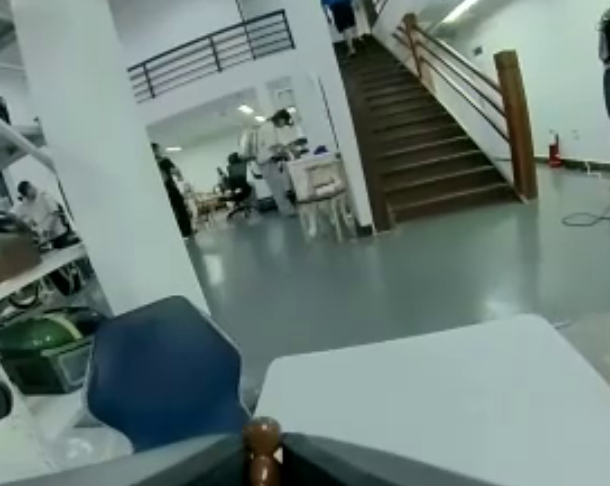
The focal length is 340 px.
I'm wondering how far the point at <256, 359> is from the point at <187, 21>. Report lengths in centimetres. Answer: 689.9 centimetres.
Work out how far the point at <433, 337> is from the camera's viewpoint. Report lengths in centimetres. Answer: 71.4 centimetres.
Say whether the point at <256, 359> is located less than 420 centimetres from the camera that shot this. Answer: Yes.
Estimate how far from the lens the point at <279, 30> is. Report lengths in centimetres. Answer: 614.0 centimetres.
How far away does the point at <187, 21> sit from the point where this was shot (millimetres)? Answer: 5944 millimetres.
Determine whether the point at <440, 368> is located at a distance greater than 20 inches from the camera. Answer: Yes.
